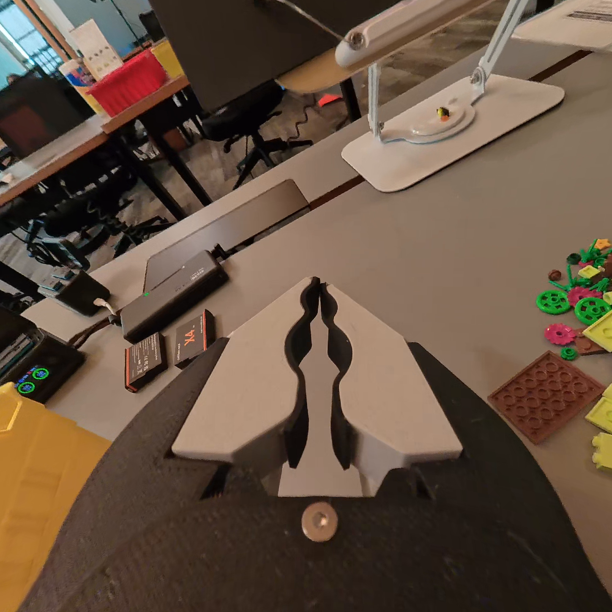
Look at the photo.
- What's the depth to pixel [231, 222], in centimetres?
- 45.6 cm.
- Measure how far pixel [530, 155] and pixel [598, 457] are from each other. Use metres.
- Estimated: 0.278 m.
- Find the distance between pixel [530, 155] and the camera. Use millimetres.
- Roughly 288 mm from the viewpoint.
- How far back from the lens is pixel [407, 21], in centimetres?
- Estimated at 23.1 cm.
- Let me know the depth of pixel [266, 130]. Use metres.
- It's about 3.008 m away.
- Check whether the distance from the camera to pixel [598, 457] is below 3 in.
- No.
